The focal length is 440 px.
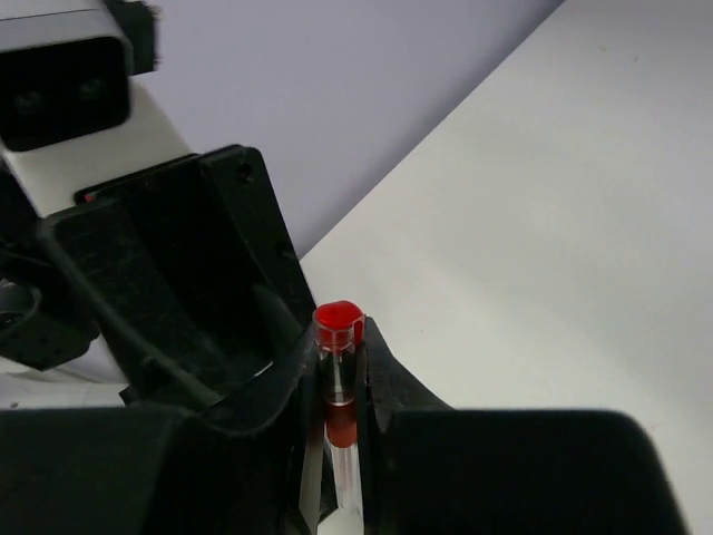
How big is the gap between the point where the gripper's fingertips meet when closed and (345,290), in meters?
0.458

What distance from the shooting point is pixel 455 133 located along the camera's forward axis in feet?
2.107

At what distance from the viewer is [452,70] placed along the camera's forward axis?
2.161ft

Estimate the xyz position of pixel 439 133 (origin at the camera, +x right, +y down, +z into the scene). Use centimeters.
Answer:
(12.2, -20.7, 66.3)

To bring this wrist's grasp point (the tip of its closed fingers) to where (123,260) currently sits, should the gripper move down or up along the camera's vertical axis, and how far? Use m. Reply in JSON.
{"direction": "up", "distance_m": 0.023}

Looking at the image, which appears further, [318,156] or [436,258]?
[318,156]

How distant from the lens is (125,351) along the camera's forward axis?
0.511 ft

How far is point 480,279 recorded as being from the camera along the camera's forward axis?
0.489 m

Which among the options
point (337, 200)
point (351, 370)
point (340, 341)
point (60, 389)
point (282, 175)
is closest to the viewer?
point (351, 370)

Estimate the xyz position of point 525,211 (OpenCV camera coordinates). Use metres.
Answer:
(0.190, -0.068, 0.502)

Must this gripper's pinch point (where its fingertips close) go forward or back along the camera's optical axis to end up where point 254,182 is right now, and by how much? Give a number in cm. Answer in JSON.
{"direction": "forward", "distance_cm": 2.0}

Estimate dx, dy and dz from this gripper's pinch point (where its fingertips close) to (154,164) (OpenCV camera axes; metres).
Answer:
(-0.072, -0.059, 0.017)

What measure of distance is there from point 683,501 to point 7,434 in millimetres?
395

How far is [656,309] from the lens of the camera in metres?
0.371

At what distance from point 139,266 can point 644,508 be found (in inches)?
5.76

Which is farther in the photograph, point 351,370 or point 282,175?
point 282,175

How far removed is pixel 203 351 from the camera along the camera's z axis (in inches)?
5.71

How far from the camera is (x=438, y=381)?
0.456m

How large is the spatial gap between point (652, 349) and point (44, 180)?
417 mm

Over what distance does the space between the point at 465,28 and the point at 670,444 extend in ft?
1.879

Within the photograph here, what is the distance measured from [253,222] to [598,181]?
16.83 inches

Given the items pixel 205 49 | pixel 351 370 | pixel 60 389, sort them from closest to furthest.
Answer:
1. pixel 351 370
2. pixel 60 389
3. pixel 205 49

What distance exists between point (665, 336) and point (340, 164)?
1.554 ft

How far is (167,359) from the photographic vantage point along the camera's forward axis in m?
0.140

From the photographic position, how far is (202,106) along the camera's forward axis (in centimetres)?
55.2

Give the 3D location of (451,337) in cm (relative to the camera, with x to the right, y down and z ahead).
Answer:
(10.0, 7.1, 47.4)

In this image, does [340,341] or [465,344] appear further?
[465,344]
